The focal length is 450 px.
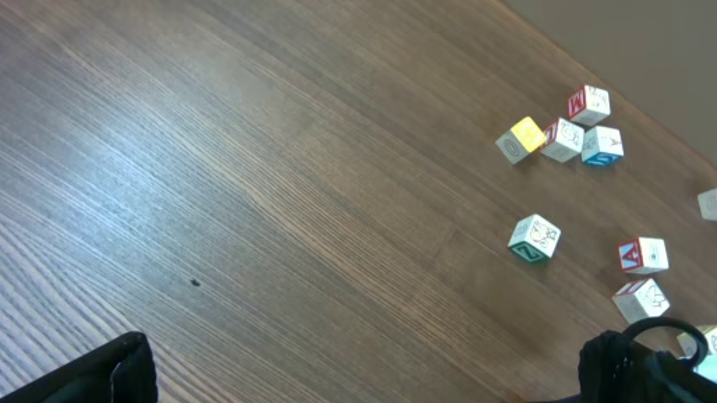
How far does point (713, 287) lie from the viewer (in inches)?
18.33

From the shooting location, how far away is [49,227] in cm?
33.6

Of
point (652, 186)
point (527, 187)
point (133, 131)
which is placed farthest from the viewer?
point (652, 186)

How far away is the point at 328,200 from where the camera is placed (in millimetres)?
394

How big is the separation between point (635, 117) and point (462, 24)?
0.777 ft

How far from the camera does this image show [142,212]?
354 mm

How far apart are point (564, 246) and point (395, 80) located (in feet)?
0.771

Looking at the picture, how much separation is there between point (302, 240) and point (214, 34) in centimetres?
21.2

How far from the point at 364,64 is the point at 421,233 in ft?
0.589

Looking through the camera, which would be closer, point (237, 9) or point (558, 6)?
point (237, 9)

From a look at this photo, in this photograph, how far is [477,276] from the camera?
404 mm

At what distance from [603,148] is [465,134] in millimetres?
144

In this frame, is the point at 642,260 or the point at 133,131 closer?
the point at 133,131

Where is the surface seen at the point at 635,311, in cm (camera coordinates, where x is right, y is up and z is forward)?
(25.9, -10.3, 41.2)

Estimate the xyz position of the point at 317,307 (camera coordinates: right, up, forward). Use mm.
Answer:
(-32, -84, 362)

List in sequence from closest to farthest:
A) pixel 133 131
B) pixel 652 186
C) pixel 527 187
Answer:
1. pixel 133 131
2. pixel 527 187
3. pixel 652 186

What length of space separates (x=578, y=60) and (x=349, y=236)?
368mm

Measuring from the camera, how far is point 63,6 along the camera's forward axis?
396 mm

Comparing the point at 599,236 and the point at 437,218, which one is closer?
the point at 437,218

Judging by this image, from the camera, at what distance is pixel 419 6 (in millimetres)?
498

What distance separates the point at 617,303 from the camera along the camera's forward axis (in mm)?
428

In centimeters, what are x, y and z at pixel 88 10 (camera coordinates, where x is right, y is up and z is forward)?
(-23.6, 16.7, 40.0)

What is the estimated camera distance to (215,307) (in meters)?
0.344
